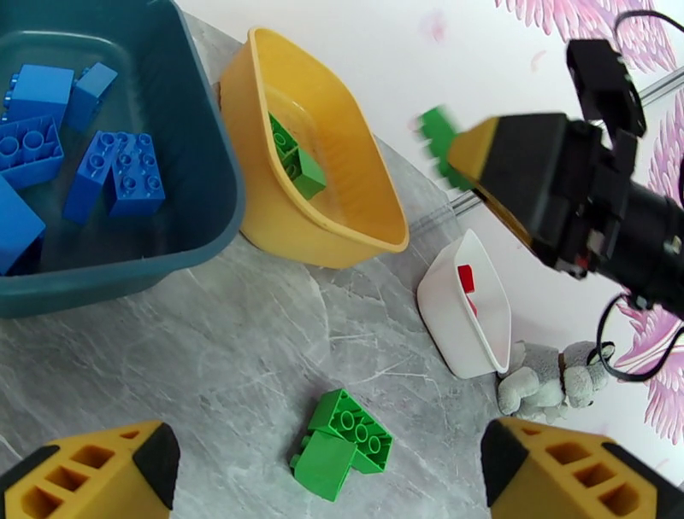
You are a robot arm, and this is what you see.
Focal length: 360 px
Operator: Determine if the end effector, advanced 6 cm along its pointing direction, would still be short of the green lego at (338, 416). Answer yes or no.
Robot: Yes.
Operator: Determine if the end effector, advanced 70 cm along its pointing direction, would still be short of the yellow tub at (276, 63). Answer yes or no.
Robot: No.
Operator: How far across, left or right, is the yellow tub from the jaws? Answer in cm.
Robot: Left: 6.0 cm.
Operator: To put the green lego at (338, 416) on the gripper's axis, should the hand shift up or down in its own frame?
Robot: Down.
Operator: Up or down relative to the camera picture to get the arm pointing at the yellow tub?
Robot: Up.
